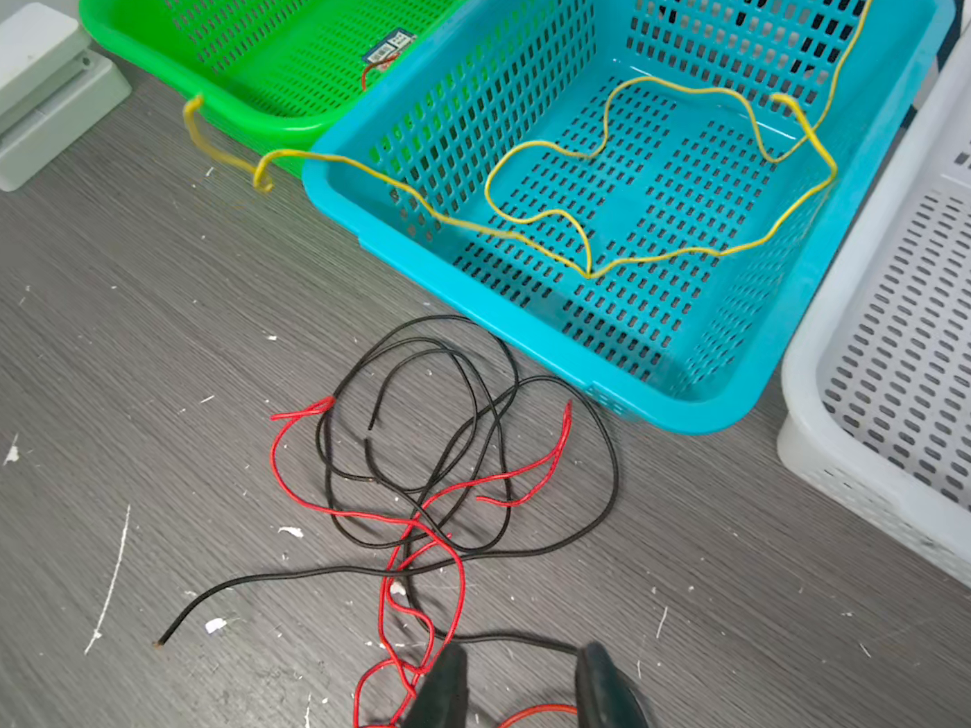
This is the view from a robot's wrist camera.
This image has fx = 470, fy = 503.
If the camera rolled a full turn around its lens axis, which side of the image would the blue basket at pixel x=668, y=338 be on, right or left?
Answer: right
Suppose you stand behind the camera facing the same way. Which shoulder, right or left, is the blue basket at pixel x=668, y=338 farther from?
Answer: left
